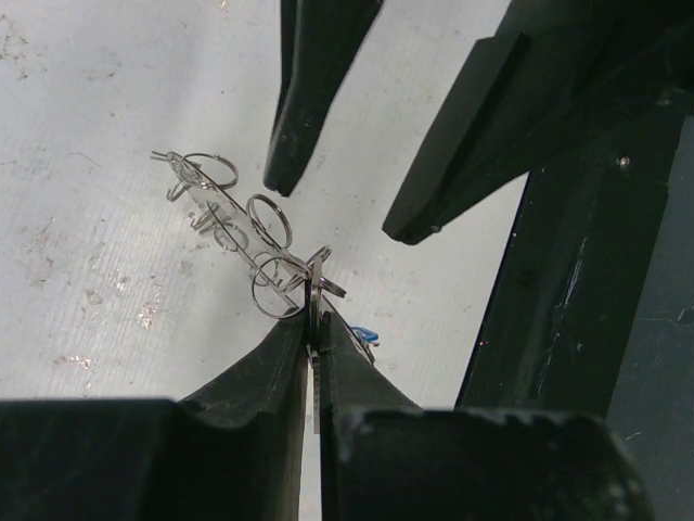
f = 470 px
Operator: Is point (x=217, y=48) nearer the camera than point (x=605, y=360), or is it the reverse?
Robot: point (x=217, y=48)
Operator: Is point (x=194, y=193) nearer the camera than point (x=472, y=116), or is it the reverse?
Robot: point (x=472, y=116)
Operator: Is point (x=491, y=389) nearer the camera than point (x=33, y=81), or is it the reverse?
Robot: point (x=33, y=81)
Operator: Not the pixel distance, the real one: how far is point (x=472, y=116) from point (x=33, y=81)? [cm]
Robot: It's about 27.3 centimetres.
